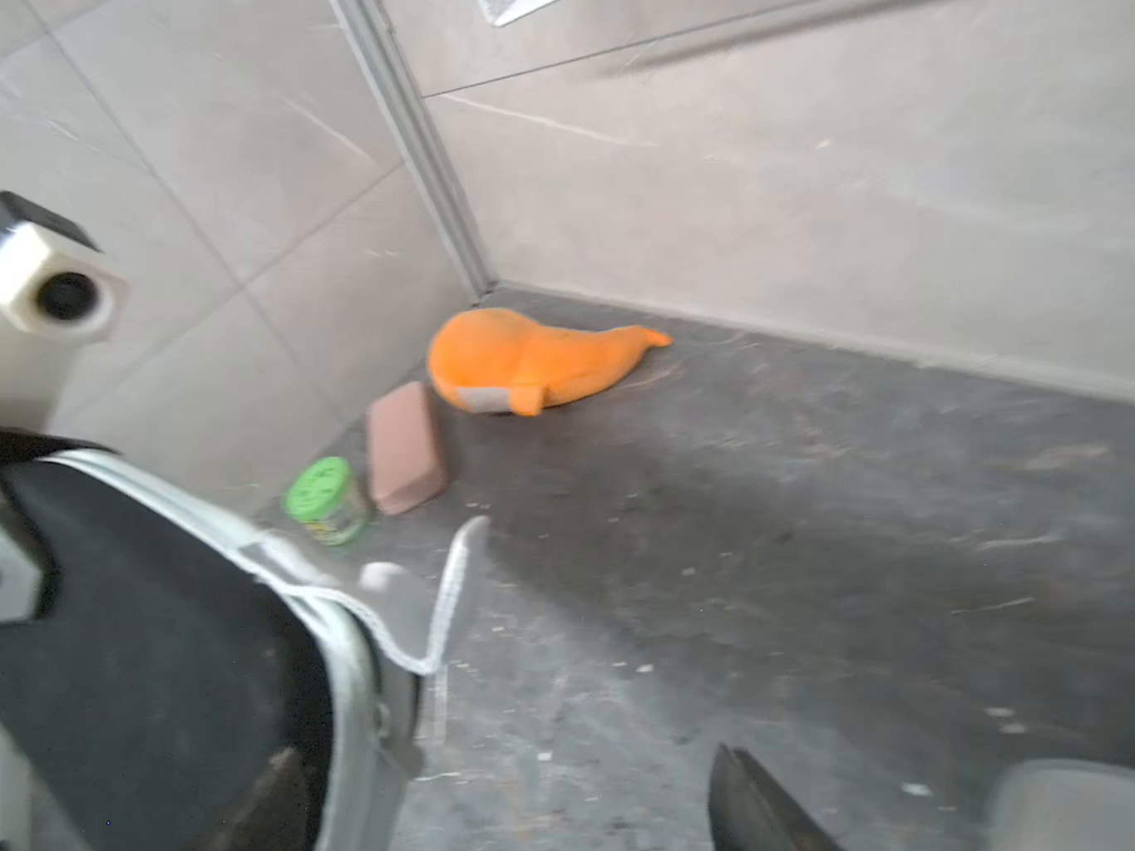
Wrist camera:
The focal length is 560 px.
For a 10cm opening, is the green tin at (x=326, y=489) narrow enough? yes
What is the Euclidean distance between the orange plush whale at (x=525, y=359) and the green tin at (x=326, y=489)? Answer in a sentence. A straight line from the orange plush whale at (x=525, y=359) to the green tin at (x=326, y=489) would be 21cm long.
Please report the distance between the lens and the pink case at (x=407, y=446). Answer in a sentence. The pink case at (x=407, y=446) is at a depth of 54cm.
